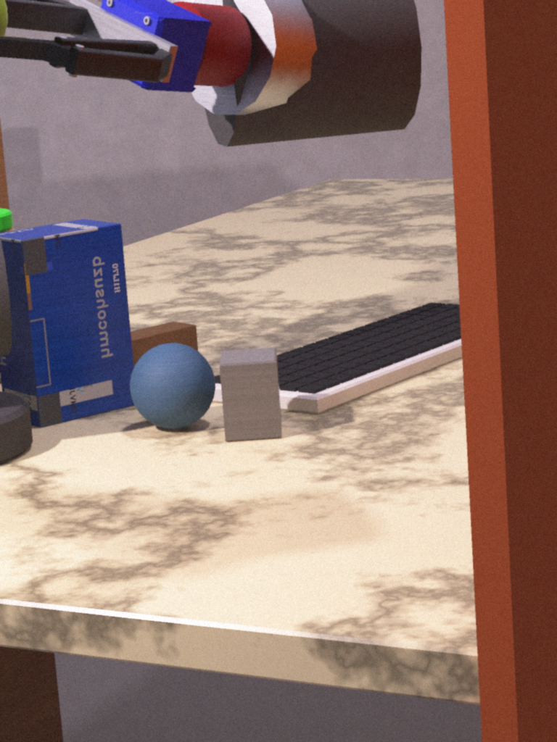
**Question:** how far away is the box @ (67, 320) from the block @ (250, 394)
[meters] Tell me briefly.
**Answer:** ~0.19 m

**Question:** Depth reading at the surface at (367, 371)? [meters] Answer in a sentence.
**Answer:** Its depth is about 1.60 m.

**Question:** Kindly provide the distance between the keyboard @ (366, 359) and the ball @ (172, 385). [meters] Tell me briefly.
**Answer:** roughly 0.22 m

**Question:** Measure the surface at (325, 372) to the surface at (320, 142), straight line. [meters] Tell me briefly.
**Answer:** Estimated: 3.54 m.

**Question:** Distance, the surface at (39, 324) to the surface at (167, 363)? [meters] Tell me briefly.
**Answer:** Around 0.12 m, point to point.

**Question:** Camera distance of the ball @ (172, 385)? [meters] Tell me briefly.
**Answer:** Approximately 1.49 m.

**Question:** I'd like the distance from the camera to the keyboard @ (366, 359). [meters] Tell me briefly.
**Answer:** About 1.64 m from the camera.

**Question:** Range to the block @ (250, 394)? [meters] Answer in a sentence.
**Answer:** It's about 1.46 m away.

